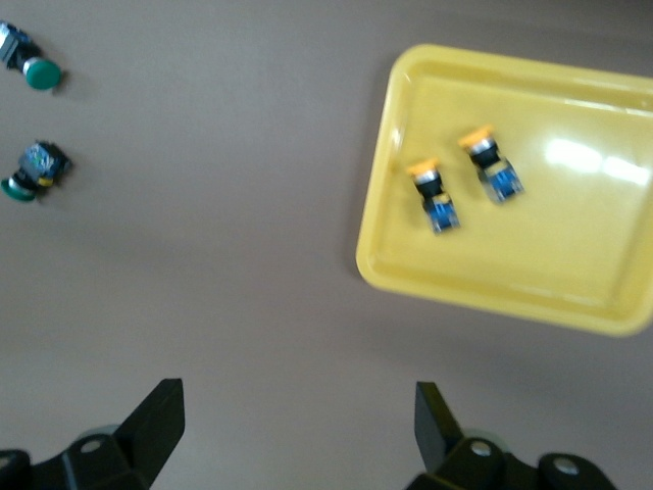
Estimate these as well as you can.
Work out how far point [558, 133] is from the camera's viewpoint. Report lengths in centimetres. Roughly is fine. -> 43 centimeters.
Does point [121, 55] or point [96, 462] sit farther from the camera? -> Point [121, 55].
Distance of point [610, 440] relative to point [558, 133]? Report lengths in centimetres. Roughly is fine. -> 38 centimeters.
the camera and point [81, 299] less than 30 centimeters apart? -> No.
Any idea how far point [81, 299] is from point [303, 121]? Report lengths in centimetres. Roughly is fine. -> 39 centimeters.
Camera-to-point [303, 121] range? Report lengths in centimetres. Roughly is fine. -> 46 centimeters.
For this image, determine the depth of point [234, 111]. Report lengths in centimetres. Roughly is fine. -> 47 centimeters.
